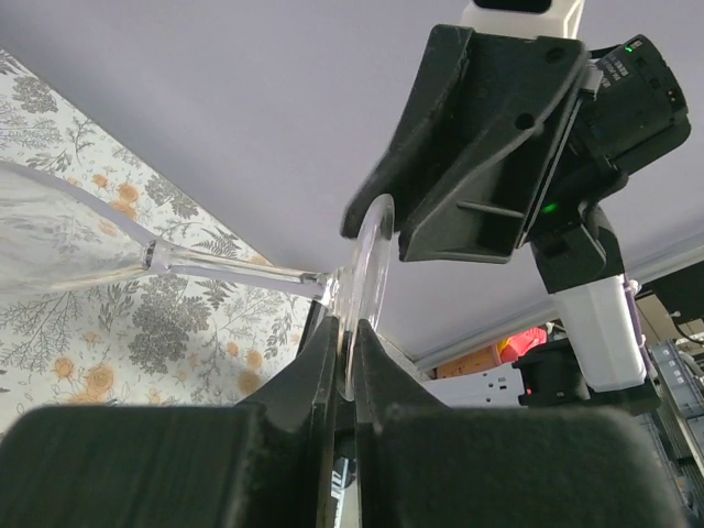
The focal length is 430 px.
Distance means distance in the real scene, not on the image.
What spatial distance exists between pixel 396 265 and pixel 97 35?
23.54 inches

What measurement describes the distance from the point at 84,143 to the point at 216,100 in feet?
0.652

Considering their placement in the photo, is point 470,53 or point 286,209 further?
point 286,209

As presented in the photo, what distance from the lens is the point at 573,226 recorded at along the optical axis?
0.953 ft

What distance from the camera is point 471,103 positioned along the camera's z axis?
0.203 m

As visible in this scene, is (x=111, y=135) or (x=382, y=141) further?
(x=111, y=135)

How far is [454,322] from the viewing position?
905mm

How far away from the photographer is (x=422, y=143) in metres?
0.190

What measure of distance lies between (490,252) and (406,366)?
2.598 feet

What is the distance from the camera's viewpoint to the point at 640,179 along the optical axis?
0.648m

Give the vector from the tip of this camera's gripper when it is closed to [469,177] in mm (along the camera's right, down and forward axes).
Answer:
(49, -55, 20)

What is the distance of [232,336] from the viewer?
0.651 m

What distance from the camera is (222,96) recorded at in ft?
2.119

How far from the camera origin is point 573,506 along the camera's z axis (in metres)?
0.030

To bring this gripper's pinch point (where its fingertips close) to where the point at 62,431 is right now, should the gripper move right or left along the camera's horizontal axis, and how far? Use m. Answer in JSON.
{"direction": "left", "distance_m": 0.019}

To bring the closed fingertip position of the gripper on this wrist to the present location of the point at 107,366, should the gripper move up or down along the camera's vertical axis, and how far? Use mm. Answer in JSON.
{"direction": "down", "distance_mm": 95}

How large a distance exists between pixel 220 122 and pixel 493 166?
0.587m

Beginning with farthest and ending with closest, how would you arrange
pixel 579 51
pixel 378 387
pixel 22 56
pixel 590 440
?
pixel 22 56, pixel 579 51, pixel 378 387, pixel 590 440

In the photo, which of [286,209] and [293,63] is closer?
[293,63]

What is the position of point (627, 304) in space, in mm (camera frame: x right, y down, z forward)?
(239, 30, 372)

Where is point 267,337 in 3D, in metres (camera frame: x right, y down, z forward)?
(-0.142, 0.110, 0.700)

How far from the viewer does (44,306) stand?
477 mm

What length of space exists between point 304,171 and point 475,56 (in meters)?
0.530

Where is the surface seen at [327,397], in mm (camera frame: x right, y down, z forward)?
(-5, 24, 82)

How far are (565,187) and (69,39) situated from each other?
0.712m

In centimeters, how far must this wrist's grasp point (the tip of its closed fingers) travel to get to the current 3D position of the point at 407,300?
74.3

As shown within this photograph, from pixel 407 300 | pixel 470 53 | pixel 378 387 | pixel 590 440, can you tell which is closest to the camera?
pixel 590 440
